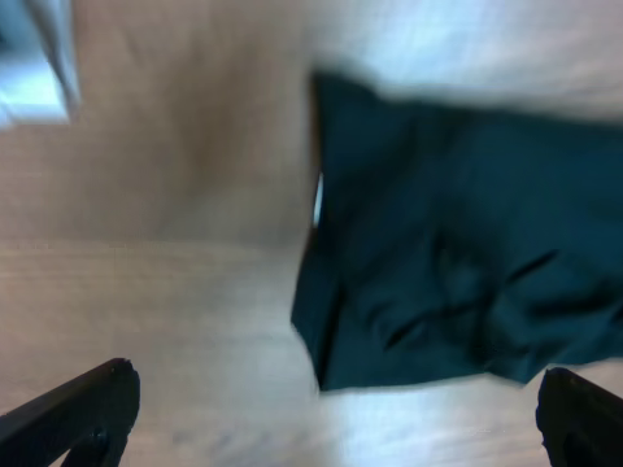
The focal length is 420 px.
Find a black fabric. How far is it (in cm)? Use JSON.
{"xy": [504, 254], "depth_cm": 28.0}
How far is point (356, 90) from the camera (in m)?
0.25
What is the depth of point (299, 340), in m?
0.30
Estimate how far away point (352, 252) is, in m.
0.28
